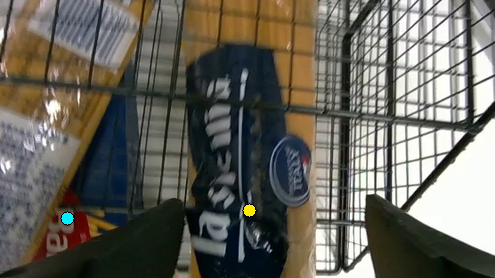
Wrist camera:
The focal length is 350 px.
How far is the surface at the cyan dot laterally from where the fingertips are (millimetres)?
Best guess: 121 millimetres to the left.

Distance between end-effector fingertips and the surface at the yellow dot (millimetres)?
Close to 12 millimetres.

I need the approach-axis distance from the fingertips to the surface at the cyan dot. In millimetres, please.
22 millimetres along the approach axis.

